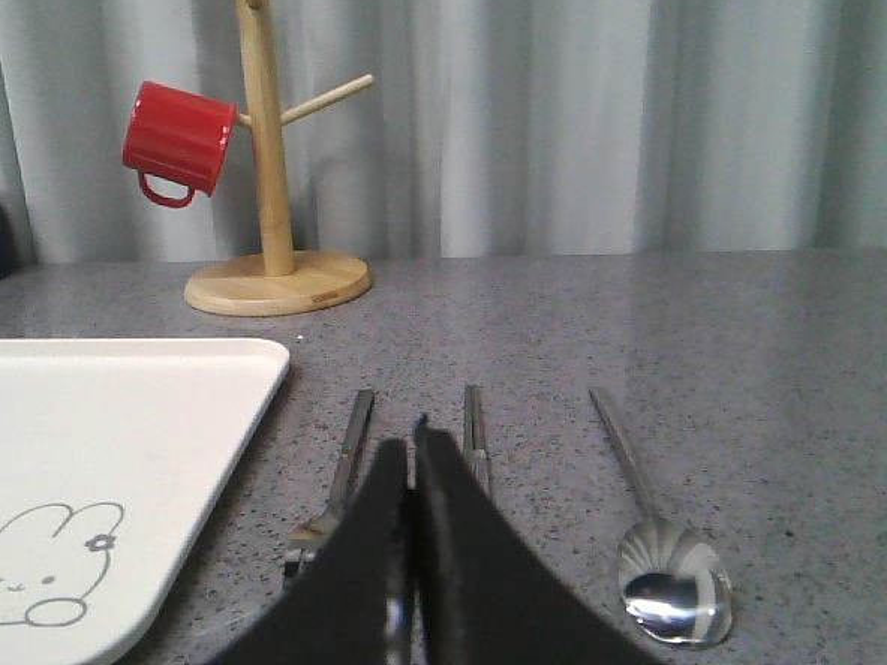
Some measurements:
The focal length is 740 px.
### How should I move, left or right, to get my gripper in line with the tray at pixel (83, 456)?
left

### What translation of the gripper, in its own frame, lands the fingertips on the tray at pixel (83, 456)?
15.7 cm left, then 12.9 cm down, then 20.5 cm forward

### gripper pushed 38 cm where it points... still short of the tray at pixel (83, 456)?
no

